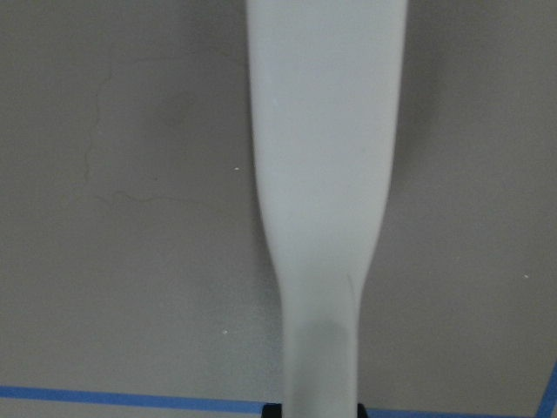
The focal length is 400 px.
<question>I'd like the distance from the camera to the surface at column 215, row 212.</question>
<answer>22.1 centimetres</answer>
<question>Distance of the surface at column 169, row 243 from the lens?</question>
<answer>22.8 centimetres</answer>
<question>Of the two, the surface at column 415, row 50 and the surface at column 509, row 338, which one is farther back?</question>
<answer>the surface at column 509, row 338</answer>
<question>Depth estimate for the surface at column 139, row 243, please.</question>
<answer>22.9 centimetres</answer>
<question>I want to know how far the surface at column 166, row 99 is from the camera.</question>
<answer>20.0 centimetres</answer>
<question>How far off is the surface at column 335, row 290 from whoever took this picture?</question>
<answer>17.3 centimetres</answer>
